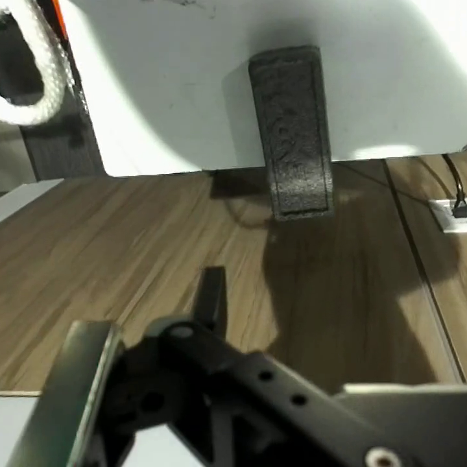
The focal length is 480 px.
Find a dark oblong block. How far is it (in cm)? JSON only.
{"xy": [293, 130], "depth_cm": 33.8}
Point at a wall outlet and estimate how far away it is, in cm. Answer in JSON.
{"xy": [461, 224], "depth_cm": 83.6}
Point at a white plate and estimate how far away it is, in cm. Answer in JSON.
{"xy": [396, 97], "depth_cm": 35.0}
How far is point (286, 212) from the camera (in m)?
0.369
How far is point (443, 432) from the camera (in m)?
0.086
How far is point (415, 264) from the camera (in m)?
0.728
